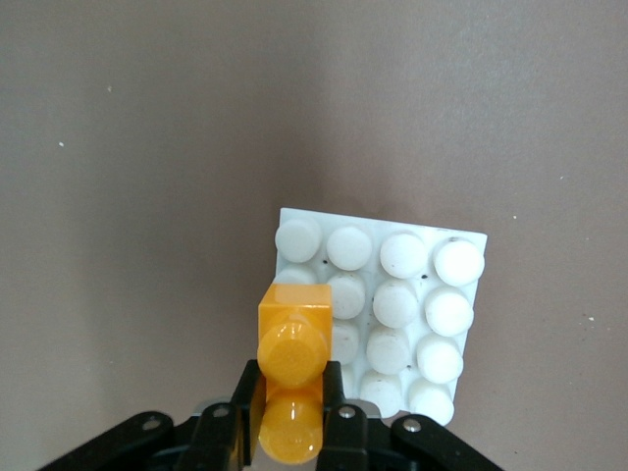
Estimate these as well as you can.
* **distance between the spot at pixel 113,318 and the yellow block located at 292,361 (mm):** 215
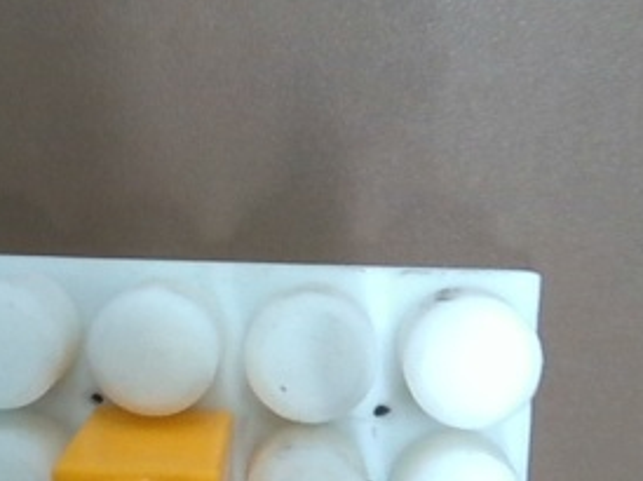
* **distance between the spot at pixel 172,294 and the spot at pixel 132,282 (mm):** 11
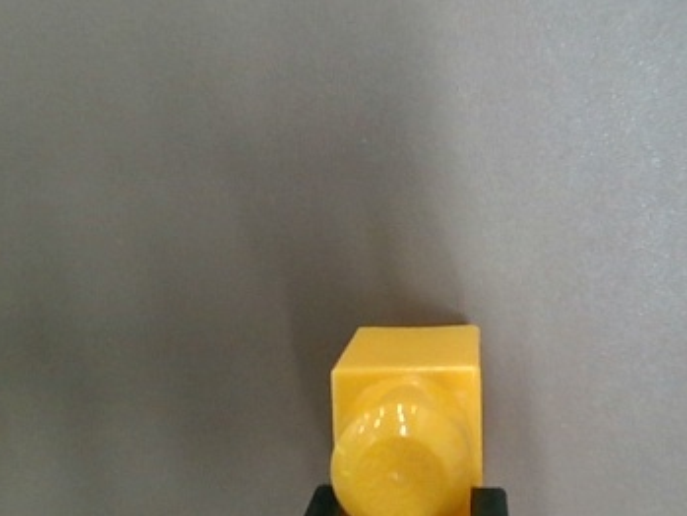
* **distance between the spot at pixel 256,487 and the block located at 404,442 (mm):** 89
